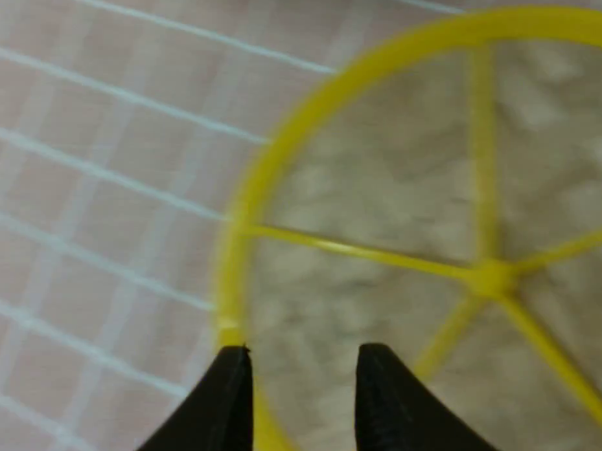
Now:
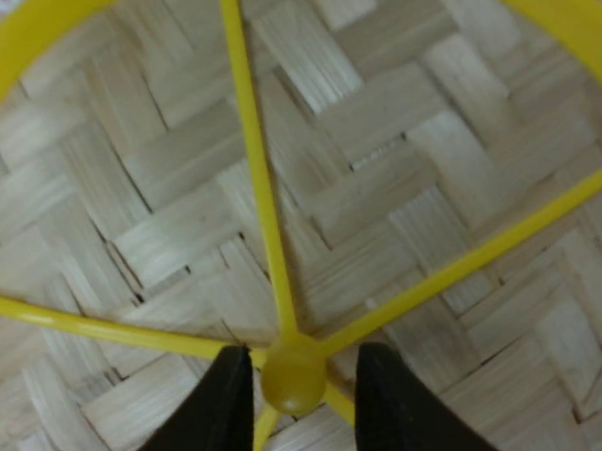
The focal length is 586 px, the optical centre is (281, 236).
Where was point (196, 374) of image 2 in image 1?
[422, 287]
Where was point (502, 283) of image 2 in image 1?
out of view
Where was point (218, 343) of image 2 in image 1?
[441, 265]
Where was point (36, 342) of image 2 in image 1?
[320, 259]
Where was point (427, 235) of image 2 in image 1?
[590, 212]
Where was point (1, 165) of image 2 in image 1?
[315, 154]
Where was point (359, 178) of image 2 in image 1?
[545, 174]
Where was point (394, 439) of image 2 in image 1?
on the gripper
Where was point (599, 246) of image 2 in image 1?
out of view
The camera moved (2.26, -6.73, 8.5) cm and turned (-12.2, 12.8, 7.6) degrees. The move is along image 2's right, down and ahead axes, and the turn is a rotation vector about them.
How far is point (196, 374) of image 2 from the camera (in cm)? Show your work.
Match in image 1: (422, 287)
Lens distortion: small
Without the rotation = (422, 287) rotated by (12.2, -12.8, -7.6) degrees = (286, 152)
Parallax in y = 152 − 374 = -222 px
Pixels from centre = 152 − 236 = -84 px
Depth = (focal length × move down − pixels from centre × move ahead) ÷ parallax = (586 × (-6.73) − (-84) × 8.5) ÷ (-222) = (-3943.78 − (-714)) ÷ (-222) = -3229.78 ÷ (-222) = 14.5 cm
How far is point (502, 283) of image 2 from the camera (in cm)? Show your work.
Match in image 1: out of view, so can't triangulate
Estimated depth ≈ 14.3 cm
